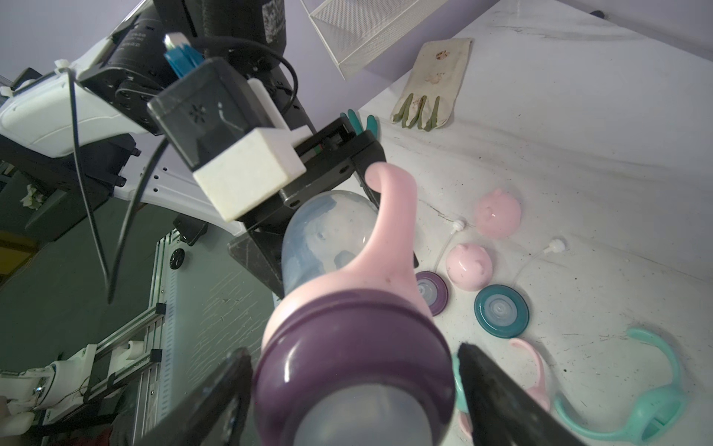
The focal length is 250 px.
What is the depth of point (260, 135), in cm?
8.2
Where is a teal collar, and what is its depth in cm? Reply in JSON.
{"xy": [501, 310], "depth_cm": 34.5}
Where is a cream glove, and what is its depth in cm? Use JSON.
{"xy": [435, 84], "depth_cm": 58.5}
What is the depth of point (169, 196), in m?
0.383
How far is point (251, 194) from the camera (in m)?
0.085
